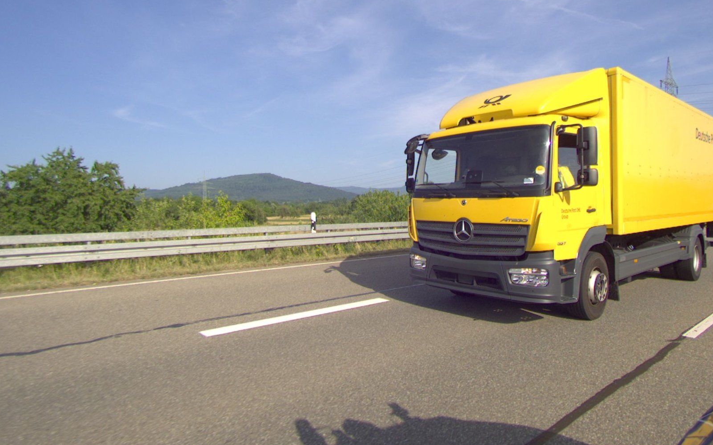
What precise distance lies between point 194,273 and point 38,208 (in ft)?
117

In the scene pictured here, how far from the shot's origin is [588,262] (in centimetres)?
559

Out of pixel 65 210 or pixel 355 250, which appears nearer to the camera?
pixel 355 250

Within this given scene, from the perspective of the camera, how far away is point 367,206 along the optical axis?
110 ft

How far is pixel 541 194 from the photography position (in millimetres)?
5261

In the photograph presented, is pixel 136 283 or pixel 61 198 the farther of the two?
pixel 61 198

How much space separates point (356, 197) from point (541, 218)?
28506 mm

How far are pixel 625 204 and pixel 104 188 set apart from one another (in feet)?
130

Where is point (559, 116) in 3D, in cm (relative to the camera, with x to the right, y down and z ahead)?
(253, -128, 543)

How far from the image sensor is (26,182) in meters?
36.2

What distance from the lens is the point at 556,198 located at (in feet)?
17.1

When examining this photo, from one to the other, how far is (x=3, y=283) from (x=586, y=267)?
938 centimetres

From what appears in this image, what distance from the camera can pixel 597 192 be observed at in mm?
5816

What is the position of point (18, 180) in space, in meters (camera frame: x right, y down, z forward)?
(-27.26, -3.30, 35.56)

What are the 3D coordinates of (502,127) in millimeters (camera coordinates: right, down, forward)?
(1974, -1228, 5884)

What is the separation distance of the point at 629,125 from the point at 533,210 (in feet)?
7.27

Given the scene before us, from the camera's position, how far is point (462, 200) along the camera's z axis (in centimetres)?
619

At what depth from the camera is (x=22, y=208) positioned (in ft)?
115

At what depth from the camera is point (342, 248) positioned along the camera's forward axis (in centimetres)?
1274

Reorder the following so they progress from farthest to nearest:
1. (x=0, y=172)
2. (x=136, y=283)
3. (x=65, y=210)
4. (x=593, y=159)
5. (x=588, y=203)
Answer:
(x=65, y=210) > (x=0, y=172) > (x=136, y=283) > (x=588, y=203) > (x=593, y=159)

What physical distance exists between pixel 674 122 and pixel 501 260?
4615 mm

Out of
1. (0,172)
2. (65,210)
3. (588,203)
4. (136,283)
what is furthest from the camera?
(65,210)

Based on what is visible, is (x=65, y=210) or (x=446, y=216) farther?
(x=65, y=210)
